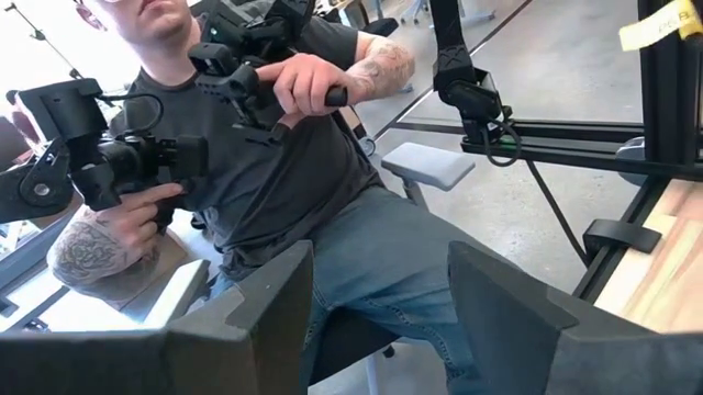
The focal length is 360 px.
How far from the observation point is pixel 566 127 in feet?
1.676

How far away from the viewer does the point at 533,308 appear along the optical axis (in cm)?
6.6

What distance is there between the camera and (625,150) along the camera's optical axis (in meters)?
0.415

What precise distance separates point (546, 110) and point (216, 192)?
1801 mm

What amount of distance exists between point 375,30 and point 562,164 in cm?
295.2

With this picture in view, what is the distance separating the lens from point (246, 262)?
2.405 feet

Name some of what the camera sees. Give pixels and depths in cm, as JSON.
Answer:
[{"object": "person", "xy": [310, 176], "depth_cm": 73.4}]

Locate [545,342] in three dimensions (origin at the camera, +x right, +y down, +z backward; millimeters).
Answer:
(35, 26, -63)

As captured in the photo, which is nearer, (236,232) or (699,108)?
(699,108)

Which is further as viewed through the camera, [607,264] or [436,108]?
[436,108]

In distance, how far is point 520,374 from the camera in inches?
2.77

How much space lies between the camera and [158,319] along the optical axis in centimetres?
78.8

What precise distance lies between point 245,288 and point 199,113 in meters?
0.681

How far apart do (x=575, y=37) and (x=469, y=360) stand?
257.3 centimetres

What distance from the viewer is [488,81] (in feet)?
1.756

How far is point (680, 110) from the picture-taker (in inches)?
13.62

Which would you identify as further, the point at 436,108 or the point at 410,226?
the point at 436,108

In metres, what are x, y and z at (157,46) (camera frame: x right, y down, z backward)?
(-0.323, -0.249, -0.595)
